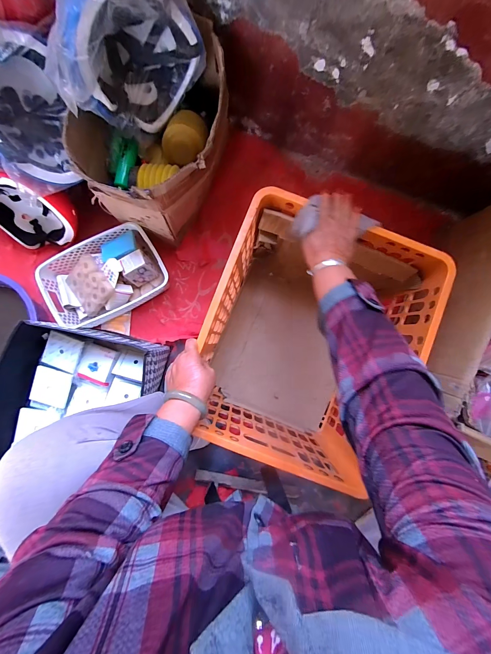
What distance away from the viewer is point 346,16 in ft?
1.438

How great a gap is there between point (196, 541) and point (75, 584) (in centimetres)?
9.3

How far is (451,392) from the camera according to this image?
0.460 meters

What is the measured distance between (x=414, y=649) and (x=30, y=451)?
0.375 m

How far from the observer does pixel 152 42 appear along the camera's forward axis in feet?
1.571

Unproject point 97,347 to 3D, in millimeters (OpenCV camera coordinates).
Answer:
(-368, 50, 644)

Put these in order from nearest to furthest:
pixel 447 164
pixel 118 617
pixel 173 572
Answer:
pixel 118 617 → pixel 173 572 → pixel 447 164

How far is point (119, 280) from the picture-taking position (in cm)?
67.5

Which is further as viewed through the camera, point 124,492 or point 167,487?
point 167,487

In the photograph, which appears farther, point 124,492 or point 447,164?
point 447,164

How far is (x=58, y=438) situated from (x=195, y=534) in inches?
8.19

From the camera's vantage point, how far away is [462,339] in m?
0.484

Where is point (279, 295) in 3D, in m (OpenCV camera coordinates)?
(0.097, -0.091, 0.747)

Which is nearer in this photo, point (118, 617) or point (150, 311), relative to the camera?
point (118, 617)

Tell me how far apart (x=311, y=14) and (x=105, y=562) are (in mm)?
816

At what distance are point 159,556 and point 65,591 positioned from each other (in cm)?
6.6

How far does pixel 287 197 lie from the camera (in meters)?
0.479

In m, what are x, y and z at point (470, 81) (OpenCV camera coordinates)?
(0.409, -0.445, 0.471)

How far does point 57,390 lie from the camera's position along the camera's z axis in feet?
2.120

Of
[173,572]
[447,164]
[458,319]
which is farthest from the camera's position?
[447,164]

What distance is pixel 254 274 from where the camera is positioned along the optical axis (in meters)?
0.717

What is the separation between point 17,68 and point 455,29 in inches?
30.74

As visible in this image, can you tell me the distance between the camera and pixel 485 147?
0.577 meters
